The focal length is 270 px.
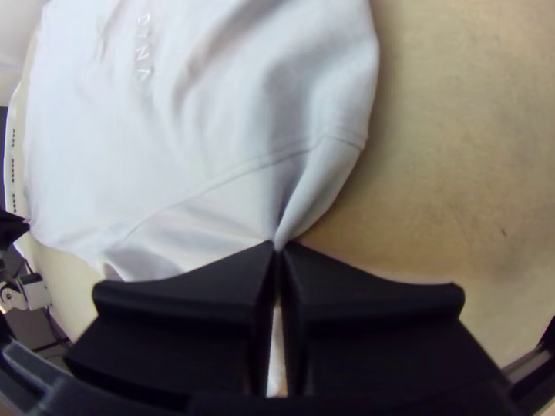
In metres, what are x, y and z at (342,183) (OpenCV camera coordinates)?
(0.026, -0.009, 0.102)

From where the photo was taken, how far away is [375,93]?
0.092 metres

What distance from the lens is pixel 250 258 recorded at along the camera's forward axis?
0.080 meters

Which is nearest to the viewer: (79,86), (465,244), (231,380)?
(231,380)

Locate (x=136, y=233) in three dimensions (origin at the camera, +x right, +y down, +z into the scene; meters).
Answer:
(-0.093, 0.019, 0.159)

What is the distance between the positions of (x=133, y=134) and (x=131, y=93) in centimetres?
2.9

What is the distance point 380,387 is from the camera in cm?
2.9

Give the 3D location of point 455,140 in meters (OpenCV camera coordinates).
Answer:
(0.069, -0.024, 0.083)

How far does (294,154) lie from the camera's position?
103 mm

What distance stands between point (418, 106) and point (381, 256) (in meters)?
0.062

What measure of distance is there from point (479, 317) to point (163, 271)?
0.174 metres

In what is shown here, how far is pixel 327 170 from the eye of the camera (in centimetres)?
9.7

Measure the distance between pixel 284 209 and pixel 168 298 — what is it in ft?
0.237

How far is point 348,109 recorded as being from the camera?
0.294ft

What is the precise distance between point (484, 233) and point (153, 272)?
0.182 m

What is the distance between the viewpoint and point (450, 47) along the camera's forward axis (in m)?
0.076

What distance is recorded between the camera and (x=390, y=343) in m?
0.037

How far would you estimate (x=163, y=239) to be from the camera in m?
0.148

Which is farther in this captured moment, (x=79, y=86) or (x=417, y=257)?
(x=79, y=86)

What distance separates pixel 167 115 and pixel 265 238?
86mm

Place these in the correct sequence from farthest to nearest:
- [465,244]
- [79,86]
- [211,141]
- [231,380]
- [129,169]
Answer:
[79,86]
[129,169]
[211,141]
[465,244]
[231,380]

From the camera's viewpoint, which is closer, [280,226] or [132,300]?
[132,300]

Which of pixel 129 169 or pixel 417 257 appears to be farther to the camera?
pixel 129 169
